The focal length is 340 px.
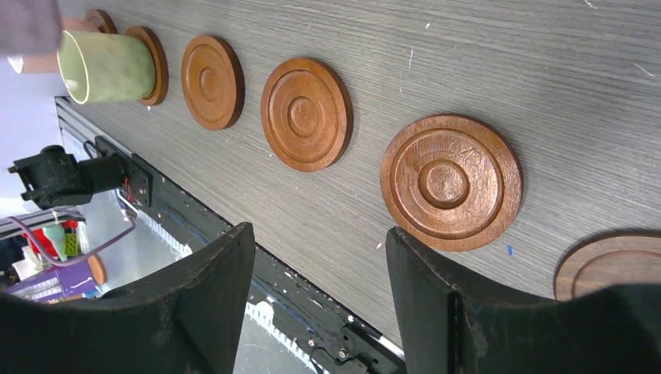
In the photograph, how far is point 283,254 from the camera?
421 mm

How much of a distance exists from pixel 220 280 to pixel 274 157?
289 millimetres

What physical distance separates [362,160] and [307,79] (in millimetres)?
91

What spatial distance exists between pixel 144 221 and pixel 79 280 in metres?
0.472

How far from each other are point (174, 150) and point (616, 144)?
20.17 inches

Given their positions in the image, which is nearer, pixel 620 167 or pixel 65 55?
pixel 620 167

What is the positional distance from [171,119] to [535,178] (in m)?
0.466

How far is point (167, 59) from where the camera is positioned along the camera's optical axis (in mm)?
458

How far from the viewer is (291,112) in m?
0.341

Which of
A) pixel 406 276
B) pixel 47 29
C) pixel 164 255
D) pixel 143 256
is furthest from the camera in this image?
pixel 143 256

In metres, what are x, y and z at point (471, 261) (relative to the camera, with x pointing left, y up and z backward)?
(-0.120, -0.058, -0.276)

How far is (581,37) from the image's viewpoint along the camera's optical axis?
0.648 ft

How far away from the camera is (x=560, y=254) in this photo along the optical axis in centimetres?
23.5

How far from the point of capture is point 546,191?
0.756ft

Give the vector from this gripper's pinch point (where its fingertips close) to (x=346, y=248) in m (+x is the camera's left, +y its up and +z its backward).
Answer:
(-0.024, -0.042, -0.206)

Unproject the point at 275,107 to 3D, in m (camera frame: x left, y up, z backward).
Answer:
(0.053, 0.086, -0.348)

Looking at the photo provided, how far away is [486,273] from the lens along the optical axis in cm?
27.2

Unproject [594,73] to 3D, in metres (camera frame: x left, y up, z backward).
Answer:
(-0.160, 0.070, -0.199)

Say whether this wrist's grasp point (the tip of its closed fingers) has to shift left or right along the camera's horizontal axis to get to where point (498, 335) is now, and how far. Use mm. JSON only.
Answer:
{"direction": "right", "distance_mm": 30}

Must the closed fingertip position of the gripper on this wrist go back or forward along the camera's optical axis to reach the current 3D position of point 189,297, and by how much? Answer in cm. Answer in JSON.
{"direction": "back", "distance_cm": 7.0}

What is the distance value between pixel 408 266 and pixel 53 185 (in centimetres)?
60.3

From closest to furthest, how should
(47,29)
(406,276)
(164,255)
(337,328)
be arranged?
(406,276) → (47,29) → (337,328) → (164,255)

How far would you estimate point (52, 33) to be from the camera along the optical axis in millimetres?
252

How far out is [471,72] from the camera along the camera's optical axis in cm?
23.8

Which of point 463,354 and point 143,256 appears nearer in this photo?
point 463,354

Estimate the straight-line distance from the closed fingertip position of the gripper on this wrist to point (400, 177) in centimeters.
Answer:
15.2
